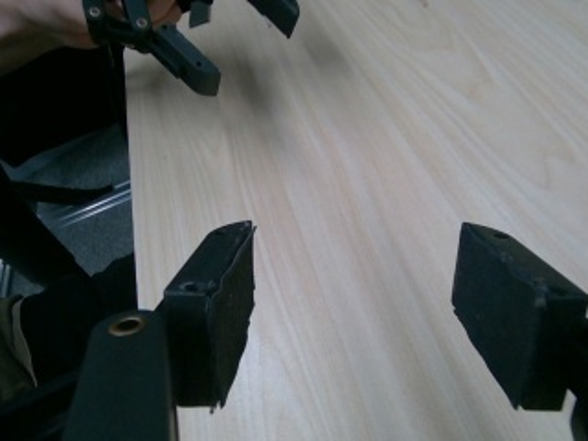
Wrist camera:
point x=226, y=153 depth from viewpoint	0.29 m
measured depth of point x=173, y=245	0.26 m
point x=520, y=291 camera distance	0.07 m
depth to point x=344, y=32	0.32 m
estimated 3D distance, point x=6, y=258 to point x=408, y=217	0.50 m
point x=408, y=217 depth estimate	0.22 m
